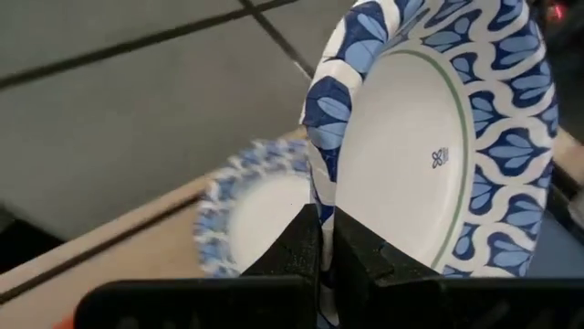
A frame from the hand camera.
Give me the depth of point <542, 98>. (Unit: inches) Around 6.2in
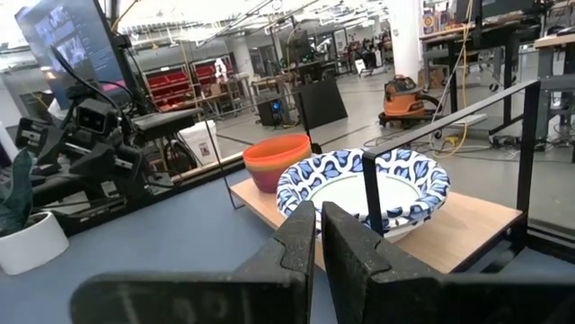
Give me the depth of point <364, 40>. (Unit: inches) Around 187.6in
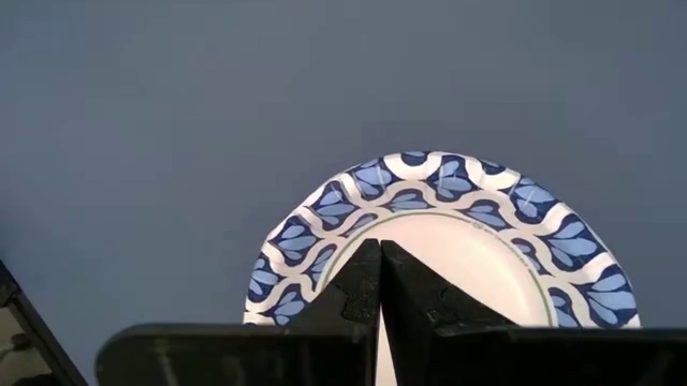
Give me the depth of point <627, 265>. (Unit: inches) Around 7.4in
